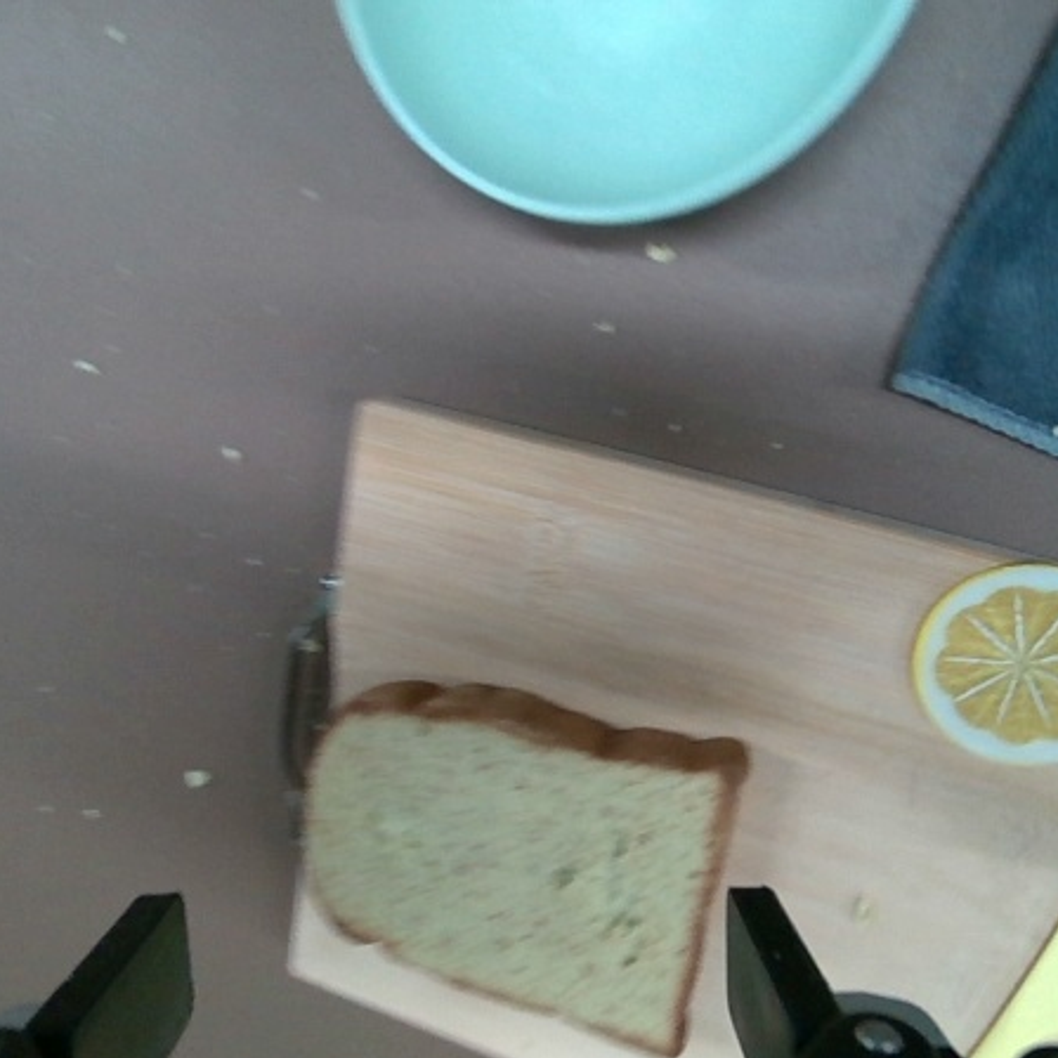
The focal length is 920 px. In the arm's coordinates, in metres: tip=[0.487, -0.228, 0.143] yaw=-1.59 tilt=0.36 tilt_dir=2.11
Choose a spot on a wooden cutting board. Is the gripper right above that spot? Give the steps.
Wooden cutting board: at (627, 589)
Going straight down, the gripper lands at: (608, 641)
Error right in the image ≈ 0.006 m
Error up in the image ≈ 0.017 m
Image right, in the arm's axes = (cos(yaw), sin(yaw)) = (cos(-1.59), sin(-1.59)) = (-0.019, -1.000)
Image up, in the arm's axes = (-sin(yaw), cos(yaw)) = (1.000, -0.019)
Move = error right × image right + error up × image up = 0.006 × (-0.019, -1.000) + 0.017 × (1.000, -0.019) = (0.017, -0.006) m
Goal = tip + move = (0.487, -0.228) + (0.017, -0.006) = (0.504, -0.234) m
Length of the move = √(0.017² + (-0.006)²) = 0.018 m
Lined up (within 0.02 m)? 0.018 < 0.02, so yes
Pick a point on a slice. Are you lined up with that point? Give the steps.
Slice: at (527, 848)
Going straight down, the gripper lands at: (608, 641)
Error right in the image ≈ -0.022 m
Error up in the image ≈ -0.067 m
Image right, in the arm's axes = (cos(yaw), sin(yaw)) = (cos(-1.59), sin(-1.59)) = (-0.019, -1.000)
Image up, in the arm's axes = (-sin(yaw), cos(yaw)) = (1.000, -0.019)
Move = error right × image right + error up × image up = -0.022 × (-0.019, -1.000) + (-0.067) × (1.000, -0.019) = (-0.067, 0.023) m
Goal = tip + move = (0.487, -0.228) + (-0.067, 0.023) = (0.420, -0.205) m
Length of the move = √((-0.067)² + 0.023²) = 0.071 m
Lined up (within 0.02 m)? 0.071 ≥ 0.02, so no
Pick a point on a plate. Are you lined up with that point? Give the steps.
Plate: at (591, 112)
Going straight down, the gripper lands at: (608, 641)
Error right in the image ≈ -0.005 m
Error up in the image ≈ 0.148 m
Image right, in the arm's axes = (cos(yaw), sin(yaw)) = (cos(-1.59), sin(-1.59)) = (-0.019, -1.000)
Image up, in the arm's axes = (-sin(yaw), cos(yaw)) = (1.000, -0.019)
Move = error right × image right + error up × image up = -0.005 × (-0.019, -1.000) + 0.148 × (1.000, -0.019) = (0.148, 0.002) m
Goal = tip + move = (0.487, -0.228) + (0.148, 0.002) = (0.635, -0.226) m
Length of the move = √(0.148² + 0.002²) = 0.148 m
Lined up (within 0.02 m)? 0.148 ≥ 0.02, so no
